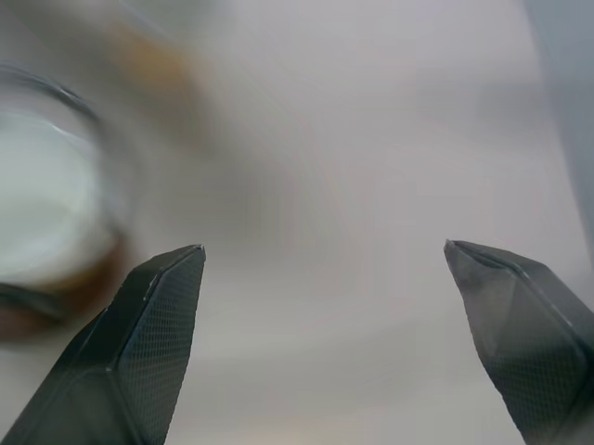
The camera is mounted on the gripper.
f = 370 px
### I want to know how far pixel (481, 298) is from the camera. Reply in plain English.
In this image, the depth of pixel (481, 298) is roughly 8.2 centimeters.

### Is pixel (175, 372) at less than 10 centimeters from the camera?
Yep.

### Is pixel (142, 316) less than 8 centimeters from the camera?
Yep.

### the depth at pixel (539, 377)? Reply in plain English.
The camera is separated from pixel (539, 377) by 6.5 centimeters.

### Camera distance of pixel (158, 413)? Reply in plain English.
Pixel (158, 413) sits 6.8 centimeters from the camera.

